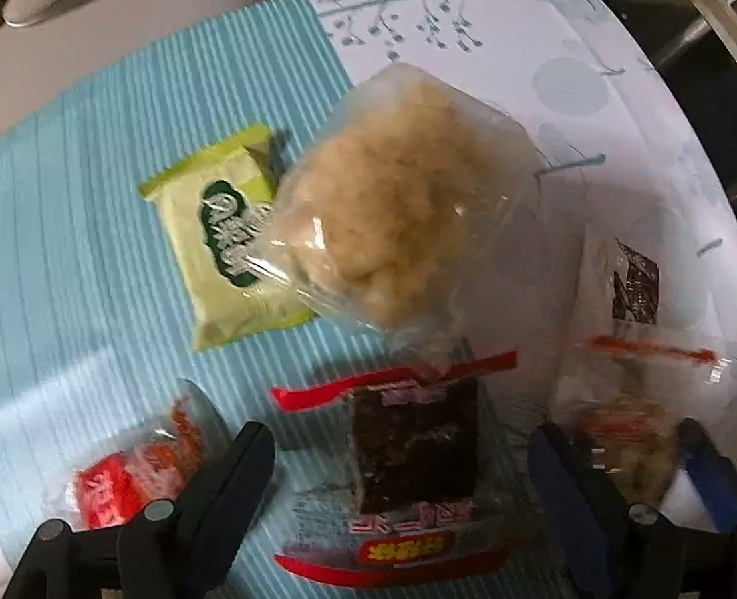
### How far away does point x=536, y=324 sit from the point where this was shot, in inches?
around 5.7 in

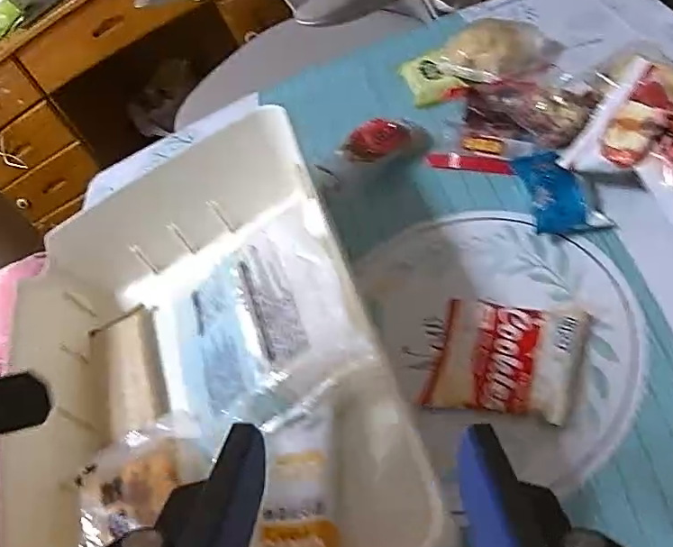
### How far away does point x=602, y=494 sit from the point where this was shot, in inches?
around 9.2 in

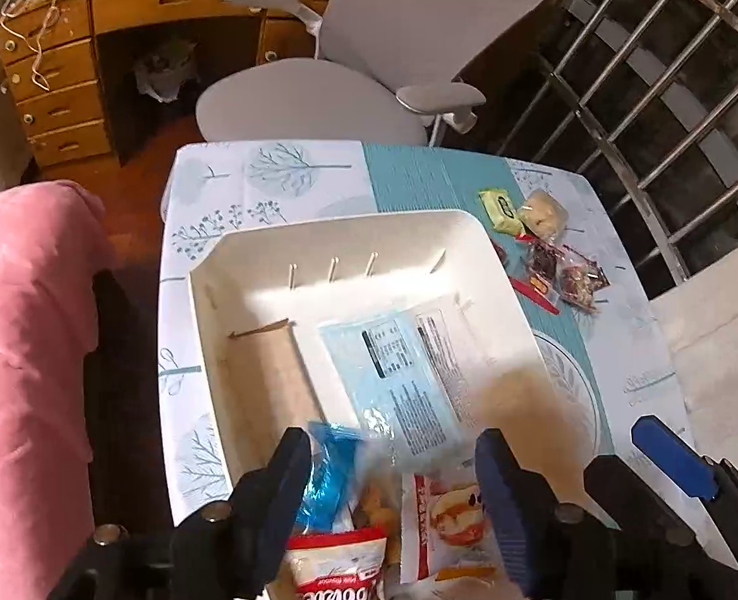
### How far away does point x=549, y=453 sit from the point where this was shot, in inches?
around 10.9 in

